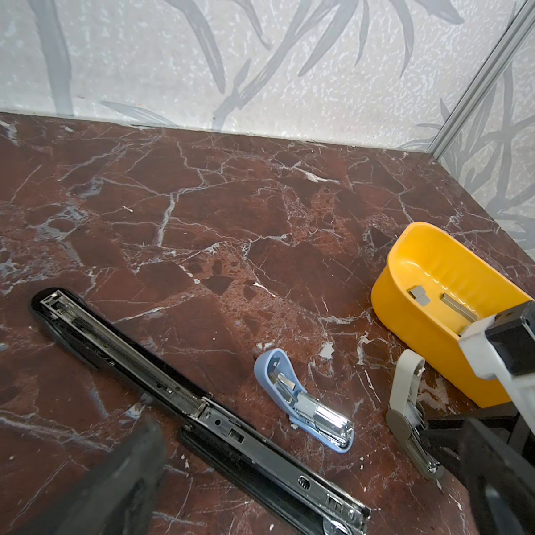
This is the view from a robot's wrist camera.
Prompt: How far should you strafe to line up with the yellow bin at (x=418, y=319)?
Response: Right 11.6 cm

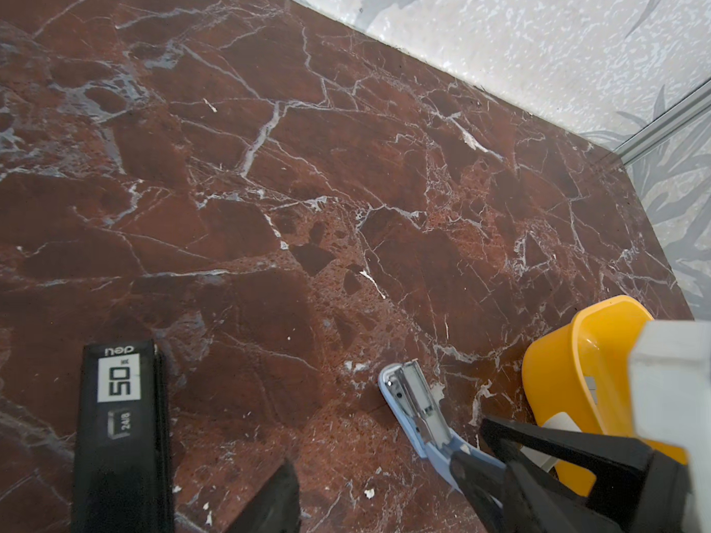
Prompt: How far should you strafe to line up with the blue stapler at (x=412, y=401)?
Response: Right 1.0 cm

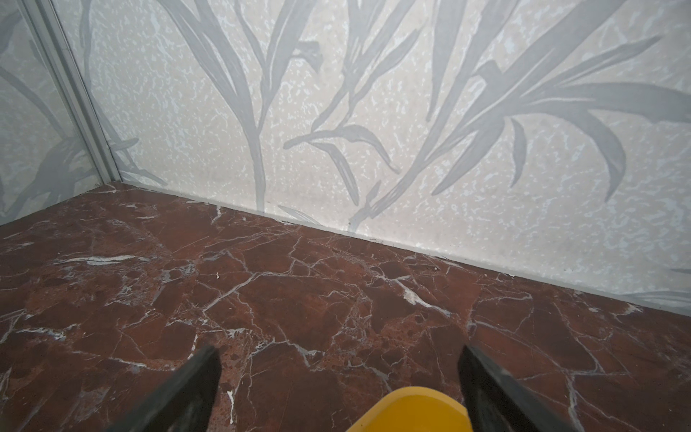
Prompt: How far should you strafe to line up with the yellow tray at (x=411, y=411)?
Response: Right 6.1 cm

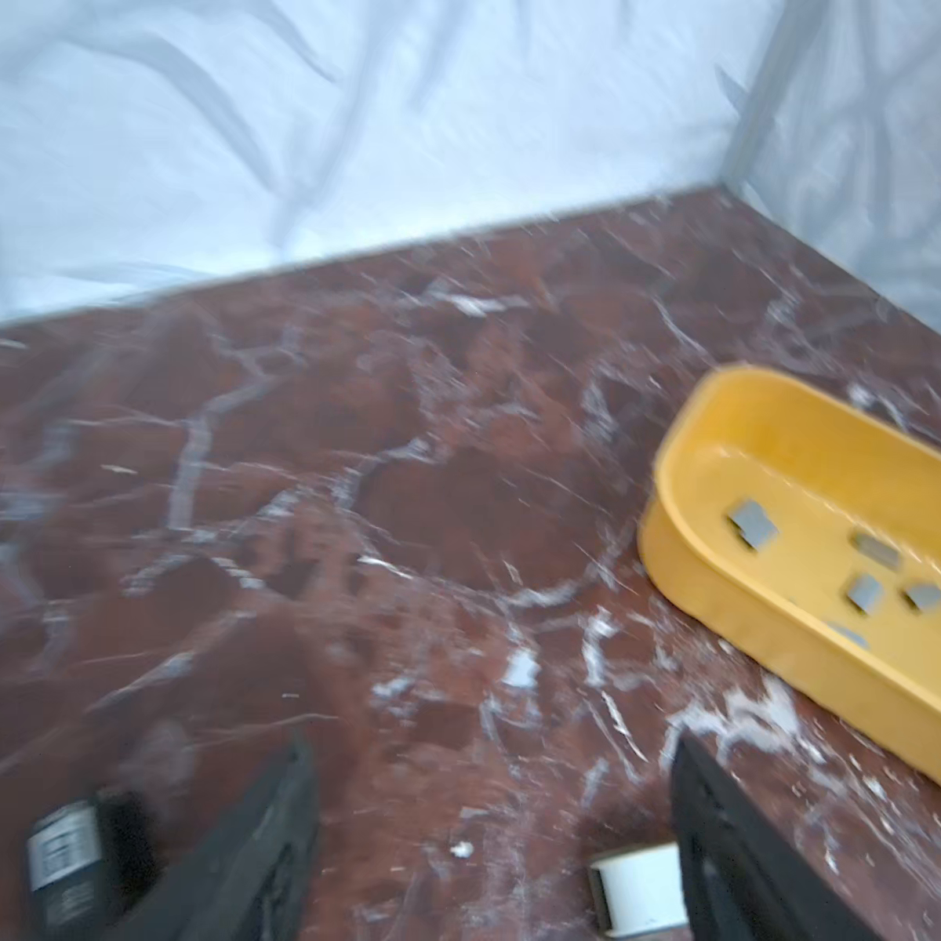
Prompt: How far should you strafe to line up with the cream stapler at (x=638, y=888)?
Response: Right 5.9 cm

